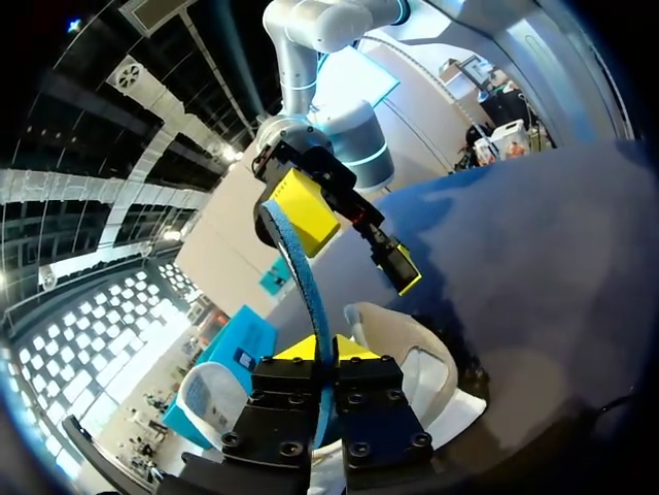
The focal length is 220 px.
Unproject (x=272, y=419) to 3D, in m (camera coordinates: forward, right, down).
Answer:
(0.055, -0.018, 0.055)

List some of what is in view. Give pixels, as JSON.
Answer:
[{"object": "thin blue insole", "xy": [309, 279]}]

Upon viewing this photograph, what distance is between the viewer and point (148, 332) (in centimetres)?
469.4

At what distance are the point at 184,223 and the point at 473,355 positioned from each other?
748.1cm

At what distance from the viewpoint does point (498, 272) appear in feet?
0.576

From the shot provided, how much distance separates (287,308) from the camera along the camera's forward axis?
30.42 inches

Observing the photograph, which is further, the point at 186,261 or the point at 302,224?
the point at 186,261

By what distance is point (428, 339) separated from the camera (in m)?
0.108

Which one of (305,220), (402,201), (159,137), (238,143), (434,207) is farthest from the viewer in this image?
(238,143)

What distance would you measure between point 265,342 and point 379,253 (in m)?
0.491

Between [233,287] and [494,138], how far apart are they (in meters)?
3.264

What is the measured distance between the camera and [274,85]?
438.0 centimetres

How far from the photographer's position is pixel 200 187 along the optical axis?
18.170 feet

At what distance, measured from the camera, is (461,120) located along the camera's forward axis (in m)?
1.928

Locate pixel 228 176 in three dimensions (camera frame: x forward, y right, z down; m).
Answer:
(2.036, -1.051, -0.802)

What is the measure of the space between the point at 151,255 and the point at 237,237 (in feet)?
19.797

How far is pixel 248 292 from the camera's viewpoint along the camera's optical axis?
7.829 feet

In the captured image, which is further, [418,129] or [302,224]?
[418,129]
